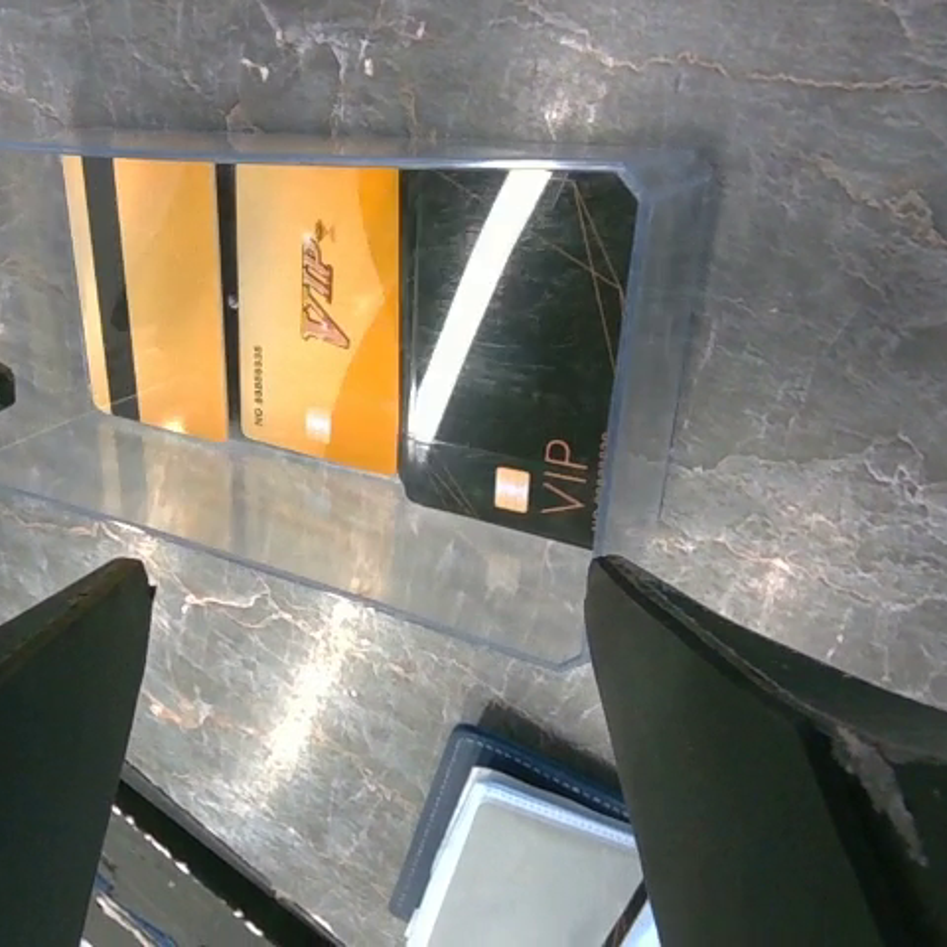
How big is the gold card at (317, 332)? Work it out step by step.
True span ≈ 8.2 cm
Edge pixels: (317, 168), (317, 456)
Apparent span = 456 − 168 = 288 px
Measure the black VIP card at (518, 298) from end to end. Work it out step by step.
True span ≈ 9.1 cm
Edge pixels: (517, 527), (520, 170)
Apparent span = √((520 − 517)² + (527 − 170)²) = 357 px
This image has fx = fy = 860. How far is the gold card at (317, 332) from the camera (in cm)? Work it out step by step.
Depth = focal length × true span ÷ apparent span = 860 × 8.2 ÷ 288 = 24.5 cm
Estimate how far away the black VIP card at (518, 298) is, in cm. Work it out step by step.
Depth = focal length × true span ÷ apparent span = 860 × 9.1 ÷ 357 = 21.9 cm
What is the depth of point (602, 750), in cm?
24.5
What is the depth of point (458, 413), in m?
0.228
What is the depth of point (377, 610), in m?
0.269
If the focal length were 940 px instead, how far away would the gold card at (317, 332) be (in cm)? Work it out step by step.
Depth = focal length × true span ÷ apparent span = 940 × 8.2 ÷ 288 = 26.8 cm
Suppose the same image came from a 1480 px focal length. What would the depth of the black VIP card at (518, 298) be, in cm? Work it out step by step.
Depth = focal length × true span ÷ apparent span = 1480 × 9.1 ÷ 357 = 37.7 cm
